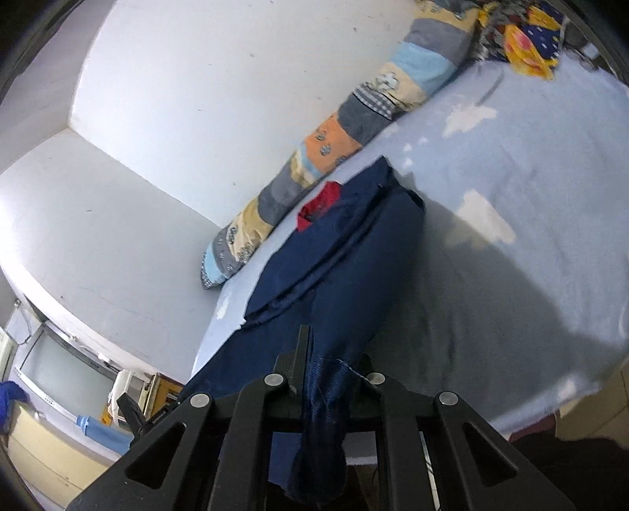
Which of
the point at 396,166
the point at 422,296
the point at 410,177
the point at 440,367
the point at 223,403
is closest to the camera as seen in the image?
the point at 223,403

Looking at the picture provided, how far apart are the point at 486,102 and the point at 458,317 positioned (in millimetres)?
409

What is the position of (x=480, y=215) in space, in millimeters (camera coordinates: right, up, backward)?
(183, 61, -228)

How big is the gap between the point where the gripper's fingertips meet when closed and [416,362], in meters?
0.139

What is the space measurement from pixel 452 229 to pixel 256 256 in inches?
33.08

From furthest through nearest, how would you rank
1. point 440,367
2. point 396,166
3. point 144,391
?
point 144,391 → point 396,166 → point 440,367

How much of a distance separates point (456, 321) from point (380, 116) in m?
0.623

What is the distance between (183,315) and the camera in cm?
107.4

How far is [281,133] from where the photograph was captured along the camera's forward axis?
3.759 ft

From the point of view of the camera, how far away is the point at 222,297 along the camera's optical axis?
3.695 ft

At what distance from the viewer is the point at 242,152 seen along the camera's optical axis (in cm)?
122.5

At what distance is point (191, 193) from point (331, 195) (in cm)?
126.8

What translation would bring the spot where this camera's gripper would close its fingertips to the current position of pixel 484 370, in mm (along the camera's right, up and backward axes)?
(134, -47, -24)

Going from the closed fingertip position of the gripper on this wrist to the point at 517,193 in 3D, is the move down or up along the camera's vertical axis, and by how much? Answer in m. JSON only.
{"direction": "up", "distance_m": 0.119}

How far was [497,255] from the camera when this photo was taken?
0.192m

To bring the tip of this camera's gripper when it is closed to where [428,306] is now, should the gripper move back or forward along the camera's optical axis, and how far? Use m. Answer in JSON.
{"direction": "forward", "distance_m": 0.108}

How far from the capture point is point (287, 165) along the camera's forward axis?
2.728ft

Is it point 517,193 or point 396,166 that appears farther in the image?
point 396,166

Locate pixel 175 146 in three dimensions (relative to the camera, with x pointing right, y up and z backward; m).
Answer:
(-0.881, 0.751, -1.155)

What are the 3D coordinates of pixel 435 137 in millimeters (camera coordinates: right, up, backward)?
(223, 253, -381)

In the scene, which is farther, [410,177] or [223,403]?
[410,177]

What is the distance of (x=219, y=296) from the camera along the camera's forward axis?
1.192 meters

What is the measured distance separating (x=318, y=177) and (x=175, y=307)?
0.924 meters

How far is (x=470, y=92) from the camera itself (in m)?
0.347

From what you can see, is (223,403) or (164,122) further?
(164,122)

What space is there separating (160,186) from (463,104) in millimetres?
1727

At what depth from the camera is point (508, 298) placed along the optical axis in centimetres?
16.4
